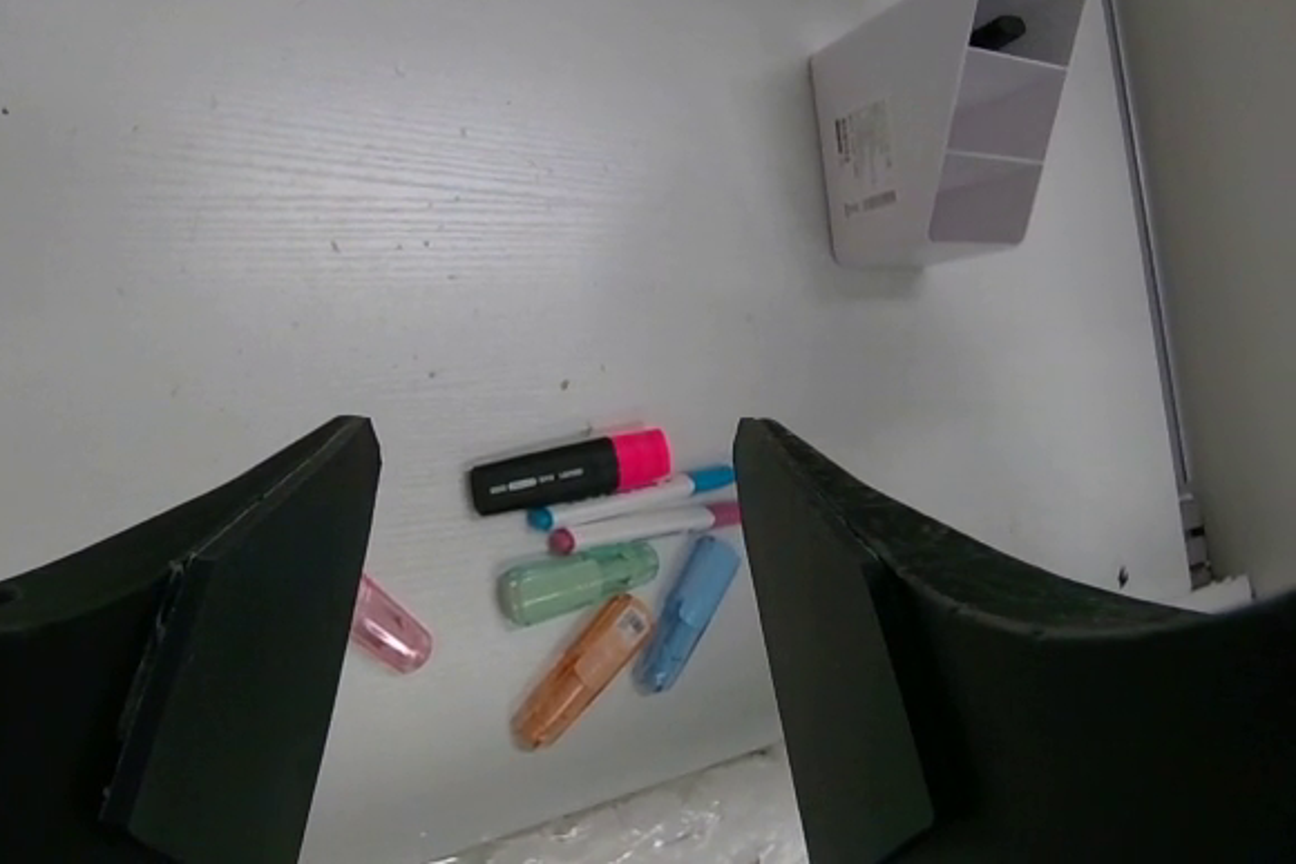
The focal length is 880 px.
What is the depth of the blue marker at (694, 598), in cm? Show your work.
Actual size ≈ 8.5 cm
Edges: (646, 688), (725, 542)
Size in the image = √((725 − 646)² + (688 − 542)²) = 166 px
Distance from the camera = focal length × actual size / size in the image = 880 × 8.5 / 166 = 45.1 cm
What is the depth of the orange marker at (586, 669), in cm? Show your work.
Actual size ≈ 8.5 cm
Edges: (523, 744), (641, 604)
Size in the image = √((641 − 523)² + (744 − 604)²) = 183 px
Distance from the camera = focal length × actual size / size in the image = 880 × 8.5 / 183 = 40.9 cm
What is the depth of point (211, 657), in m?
0.084
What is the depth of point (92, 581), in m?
0.078
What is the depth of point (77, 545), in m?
0.331
